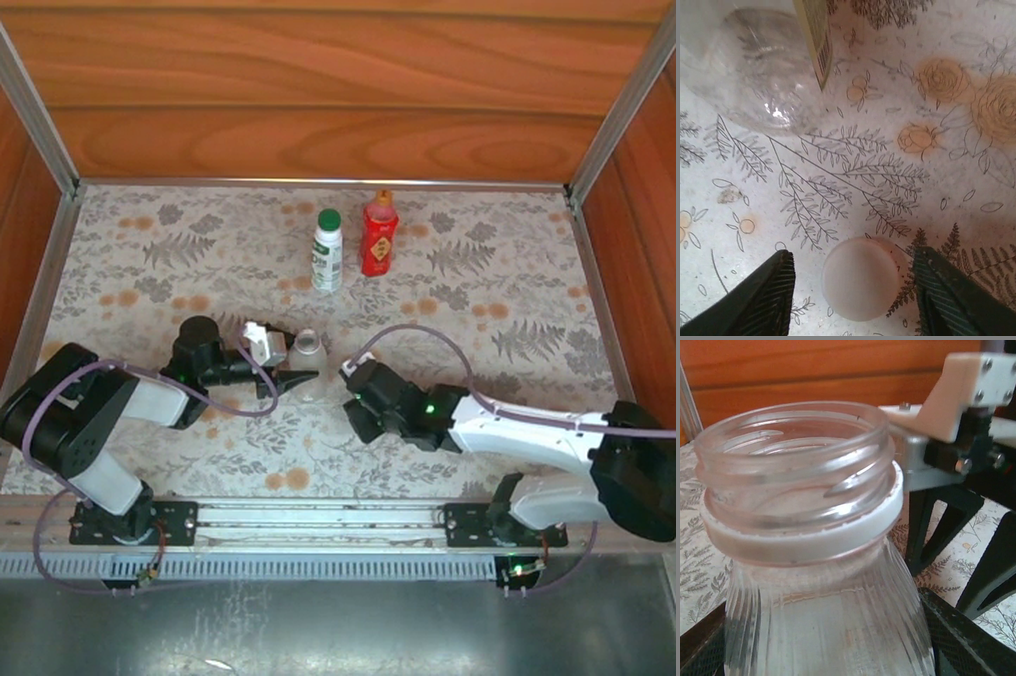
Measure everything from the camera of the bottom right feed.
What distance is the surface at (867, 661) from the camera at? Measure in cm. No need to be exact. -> 7 cm
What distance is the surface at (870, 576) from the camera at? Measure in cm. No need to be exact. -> 8 cm
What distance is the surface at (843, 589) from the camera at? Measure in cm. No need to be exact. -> 7 cm
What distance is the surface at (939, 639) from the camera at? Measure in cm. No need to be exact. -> 8 cm
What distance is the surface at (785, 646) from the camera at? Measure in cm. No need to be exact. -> 7 cm
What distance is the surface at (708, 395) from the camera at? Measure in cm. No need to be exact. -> 70 cm
